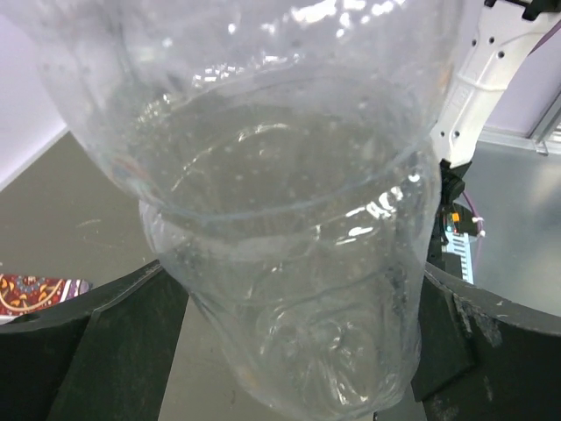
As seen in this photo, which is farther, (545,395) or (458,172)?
(458,172)

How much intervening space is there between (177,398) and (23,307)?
0.868 ft

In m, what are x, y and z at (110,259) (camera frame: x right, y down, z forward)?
(-0.277, 0.076, 0.538)

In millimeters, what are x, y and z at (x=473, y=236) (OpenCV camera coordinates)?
(322, 43, 581)

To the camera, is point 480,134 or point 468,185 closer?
point 468,185

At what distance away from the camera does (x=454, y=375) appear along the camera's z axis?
8.8 cm

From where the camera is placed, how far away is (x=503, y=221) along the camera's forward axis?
60.7 cm

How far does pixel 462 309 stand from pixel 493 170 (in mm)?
728

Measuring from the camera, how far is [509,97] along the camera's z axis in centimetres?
71.0

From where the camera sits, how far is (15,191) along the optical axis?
0.631 m

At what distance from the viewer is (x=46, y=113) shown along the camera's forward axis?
728 millimetres

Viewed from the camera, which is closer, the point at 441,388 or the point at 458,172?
the point at 441,388

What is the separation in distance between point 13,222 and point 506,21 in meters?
0.766

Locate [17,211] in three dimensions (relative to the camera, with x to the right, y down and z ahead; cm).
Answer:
(-47.3, 0.1, 59.9)

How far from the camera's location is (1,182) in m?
0.644

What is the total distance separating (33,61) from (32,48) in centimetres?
2.4

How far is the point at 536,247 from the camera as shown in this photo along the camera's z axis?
0.570 metres

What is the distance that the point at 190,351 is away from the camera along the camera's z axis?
0.450 meters

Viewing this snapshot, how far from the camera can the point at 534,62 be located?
65.0 cm

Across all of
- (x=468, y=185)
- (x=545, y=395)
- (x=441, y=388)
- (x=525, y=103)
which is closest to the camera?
(x=545, y=395)

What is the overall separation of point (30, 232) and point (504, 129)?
3.186 feet

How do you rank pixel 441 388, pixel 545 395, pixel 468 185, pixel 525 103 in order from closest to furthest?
pixel 545 395
pixel 441 388
pixel 468 185
pixel 525 103

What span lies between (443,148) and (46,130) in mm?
784
